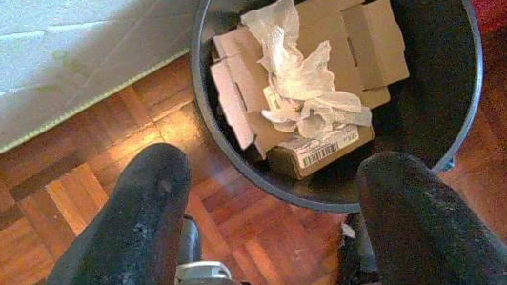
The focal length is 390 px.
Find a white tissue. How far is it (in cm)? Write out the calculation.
Pixel: (301, 80)
Edge pixels: (254, 10), (328, 132)
Size in pixels = √((328 − 254)² + (132 − 10)²) = 143 px
True size ≈ 16.6 cm
Depth = focal length × true size / size in pixels = 390 × 16.6 / 143 = 45.3 cm
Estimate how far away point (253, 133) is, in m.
0.473
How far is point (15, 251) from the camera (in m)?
0.592
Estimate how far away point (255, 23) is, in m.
0.441
